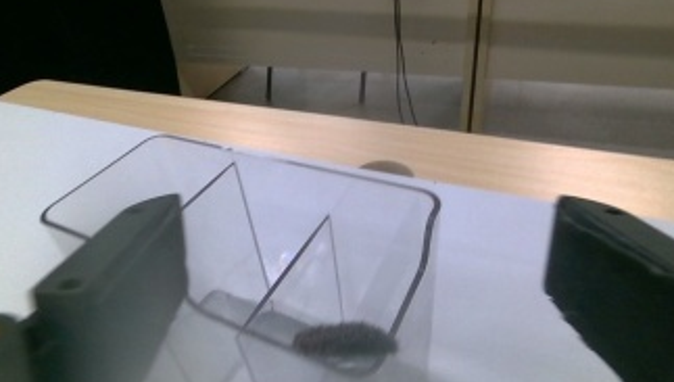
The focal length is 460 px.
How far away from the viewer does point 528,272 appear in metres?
0.246

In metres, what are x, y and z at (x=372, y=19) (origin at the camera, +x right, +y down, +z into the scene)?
(0.107, -0.521, 1.381)

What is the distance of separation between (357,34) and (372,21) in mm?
64

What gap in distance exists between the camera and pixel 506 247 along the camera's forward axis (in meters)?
0.262

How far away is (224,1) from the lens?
1.522m

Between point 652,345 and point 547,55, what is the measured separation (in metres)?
1.393

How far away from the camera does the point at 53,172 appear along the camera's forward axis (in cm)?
37.1

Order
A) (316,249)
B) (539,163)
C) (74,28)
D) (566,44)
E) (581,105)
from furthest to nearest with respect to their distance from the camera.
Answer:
(581,105)
(566,44)
(74,28)
(539,163)
(316,249)

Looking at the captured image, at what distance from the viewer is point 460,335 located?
0.719 feet

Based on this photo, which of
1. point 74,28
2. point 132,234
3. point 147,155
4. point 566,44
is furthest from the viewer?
point 566,44

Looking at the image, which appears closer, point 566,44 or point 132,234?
point 132,234

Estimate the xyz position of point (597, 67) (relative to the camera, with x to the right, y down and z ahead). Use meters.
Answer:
(0.721, -0.341, 1.266)

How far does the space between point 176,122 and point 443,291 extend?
34.6 centimetres

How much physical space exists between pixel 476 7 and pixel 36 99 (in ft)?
3.695

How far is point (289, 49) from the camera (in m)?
1.544

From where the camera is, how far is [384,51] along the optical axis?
1427 mm

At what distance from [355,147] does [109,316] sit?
344mm

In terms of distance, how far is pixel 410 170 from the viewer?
0.365 meters

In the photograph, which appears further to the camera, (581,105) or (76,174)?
(581,105)

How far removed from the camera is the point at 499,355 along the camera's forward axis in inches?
8.23

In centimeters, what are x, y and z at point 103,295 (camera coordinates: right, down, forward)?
(-3.4, 1.5, 6.4)

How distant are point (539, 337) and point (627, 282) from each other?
0.501 feet

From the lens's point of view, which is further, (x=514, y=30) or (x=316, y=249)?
(x=514, y=30)
